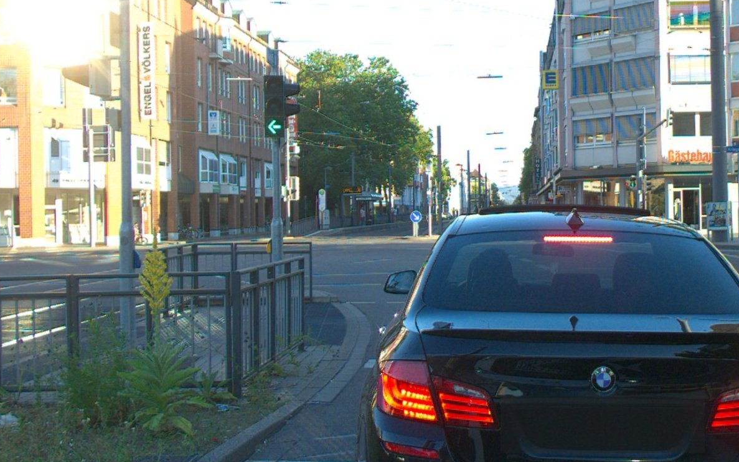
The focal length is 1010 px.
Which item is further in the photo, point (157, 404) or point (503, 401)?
point (157, 404)

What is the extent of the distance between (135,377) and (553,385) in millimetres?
4061

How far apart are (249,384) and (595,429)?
5.55 meters

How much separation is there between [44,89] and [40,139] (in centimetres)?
274

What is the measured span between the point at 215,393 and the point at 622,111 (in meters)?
52.1

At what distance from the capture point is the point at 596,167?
5827 centimetres

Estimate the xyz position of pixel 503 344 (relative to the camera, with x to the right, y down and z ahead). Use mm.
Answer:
(455, 366, 3379)

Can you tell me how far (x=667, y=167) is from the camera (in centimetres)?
5432

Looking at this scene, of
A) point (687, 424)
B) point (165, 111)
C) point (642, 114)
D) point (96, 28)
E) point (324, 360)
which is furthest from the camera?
point (165, 111)

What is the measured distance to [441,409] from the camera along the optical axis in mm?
3520

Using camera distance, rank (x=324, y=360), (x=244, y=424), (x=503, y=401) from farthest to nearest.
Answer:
(x=324, y=360) > (x=244, y=424) > (x=503, y=401)

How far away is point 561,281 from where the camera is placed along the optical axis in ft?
11.2

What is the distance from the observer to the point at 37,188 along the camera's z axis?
193ft

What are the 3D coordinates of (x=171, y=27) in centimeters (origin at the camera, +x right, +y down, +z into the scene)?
(-1370, -1355, 7138)

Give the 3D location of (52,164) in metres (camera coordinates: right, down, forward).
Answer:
(-18.02, -3.66, 59.44)

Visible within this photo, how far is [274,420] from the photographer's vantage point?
7097mm

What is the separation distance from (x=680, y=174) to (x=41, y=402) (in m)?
51.4

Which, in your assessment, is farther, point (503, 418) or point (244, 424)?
point (244, 424)

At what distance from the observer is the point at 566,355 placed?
3.24 m

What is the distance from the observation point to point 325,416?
728 cm

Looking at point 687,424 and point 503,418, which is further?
point 503,418

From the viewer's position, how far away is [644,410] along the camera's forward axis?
3297 mm

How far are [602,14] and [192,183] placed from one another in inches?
1314
